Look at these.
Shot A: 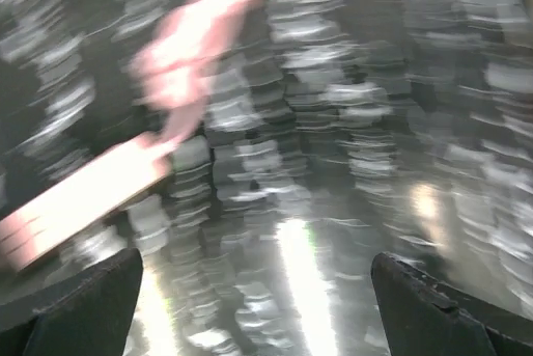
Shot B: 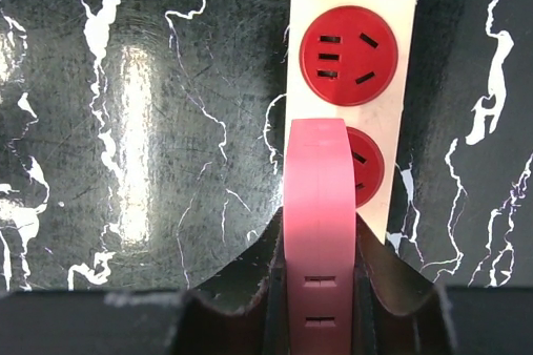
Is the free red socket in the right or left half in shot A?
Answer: left
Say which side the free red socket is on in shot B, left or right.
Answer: right
